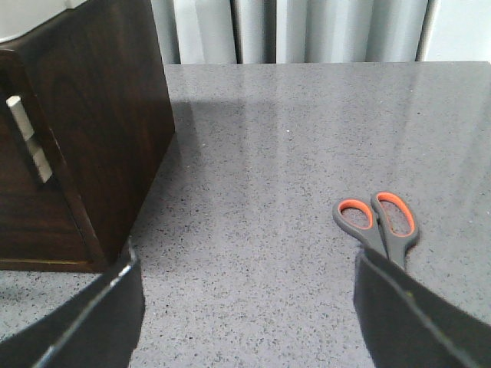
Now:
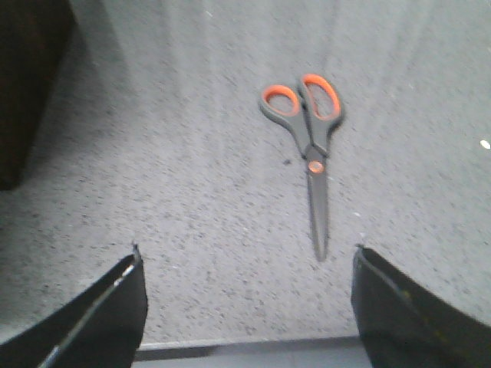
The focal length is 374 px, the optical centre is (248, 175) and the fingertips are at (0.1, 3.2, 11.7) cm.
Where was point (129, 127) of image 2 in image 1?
[213, 226]
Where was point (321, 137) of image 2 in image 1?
[398, 254]
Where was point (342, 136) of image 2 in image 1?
[419, 257]
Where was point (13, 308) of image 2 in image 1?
out of view
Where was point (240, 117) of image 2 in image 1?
[315, 226]
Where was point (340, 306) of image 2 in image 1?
out of view
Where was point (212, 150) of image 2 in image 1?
[288, 255]
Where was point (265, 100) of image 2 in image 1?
[339, 212]
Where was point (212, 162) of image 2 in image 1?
[287, 267]
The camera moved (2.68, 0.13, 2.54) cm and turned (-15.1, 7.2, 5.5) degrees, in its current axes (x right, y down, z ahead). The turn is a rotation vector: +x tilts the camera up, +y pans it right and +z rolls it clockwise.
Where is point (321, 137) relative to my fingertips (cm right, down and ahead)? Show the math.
Same point in image 1: (398, 254)
Lens distortion: small, but the parallax is too slight for a reliable depth
Depth by eye ≈ 32.8 cm
Right of the camera = (x − centre x) × depth ÷ focal length = (321 − 248) × 32.8 ÷ 374 = 6.4 cm
Down from the camera = (y − centre y) × depth ÷ focal length = (137 − 175) × 32.8 ÷ 374 = -3.3 cm
Offset = (right, down, depth) − fingertips = (6.4, -3.3, 32.8) − (0.1, 3.2, 11.7) = (6.3, -6.5, 21.1) cm
If I closed now, would that point be between the fingertips? no
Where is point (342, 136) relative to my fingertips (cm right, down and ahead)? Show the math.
Same point in image 1: (419, 257)
Lens distortion: small, but the parallax is too slight for a reliable depth
Depth by eye ≈ 34.0 cm
Right of the camera = (x − centre x) × depth ÷ focal length = (342 − 248) × 34.0 ÷ 374 = 8.5 cm
Down from the camera = (y − centre y) × depth ÷ focal length = (136 − 175) × 34.0 ÷ 374 = -3.5 cm
Offset = (right, down, depth) − fingertips = (8.5, -3.5, 34.0) − (0.1, 3.2, 11.7) = (8.4, -6.7, 22.3) cm
If I closed now, would that point be between the fingertips? no
